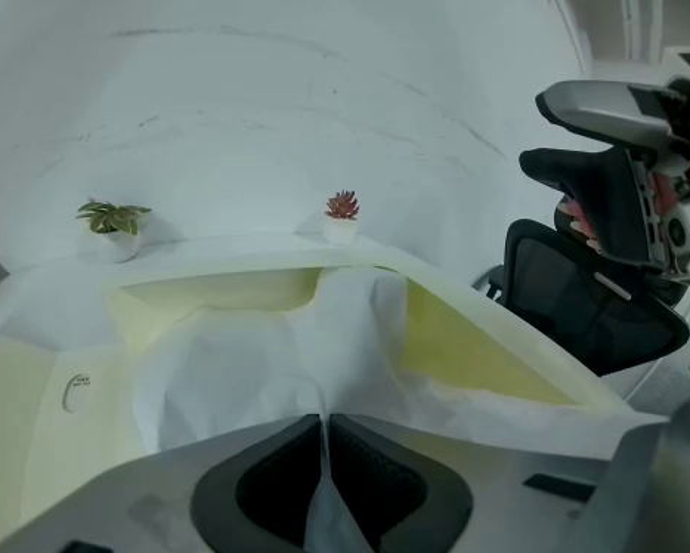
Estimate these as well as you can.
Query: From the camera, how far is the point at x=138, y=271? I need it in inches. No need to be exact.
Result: 8 in.
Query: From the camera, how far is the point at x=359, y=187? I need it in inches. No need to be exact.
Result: 17 in.
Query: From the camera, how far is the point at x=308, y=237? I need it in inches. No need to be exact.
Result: 15 in.
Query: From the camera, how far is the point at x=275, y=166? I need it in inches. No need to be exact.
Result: 13 in.
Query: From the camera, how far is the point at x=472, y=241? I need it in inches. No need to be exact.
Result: 29 in.
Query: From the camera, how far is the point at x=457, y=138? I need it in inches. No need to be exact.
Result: 20 in.
